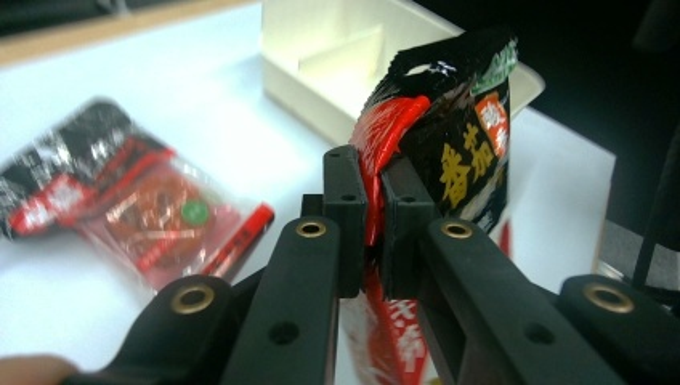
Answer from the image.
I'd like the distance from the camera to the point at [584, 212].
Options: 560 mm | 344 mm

344 mm

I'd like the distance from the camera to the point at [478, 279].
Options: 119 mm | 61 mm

61 mm

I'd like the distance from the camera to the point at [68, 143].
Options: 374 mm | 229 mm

229 mm

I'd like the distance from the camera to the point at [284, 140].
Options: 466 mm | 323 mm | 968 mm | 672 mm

323 mm

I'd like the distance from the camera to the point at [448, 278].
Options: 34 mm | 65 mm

65 mm

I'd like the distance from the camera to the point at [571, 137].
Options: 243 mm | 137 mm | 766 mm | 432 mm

432 mm

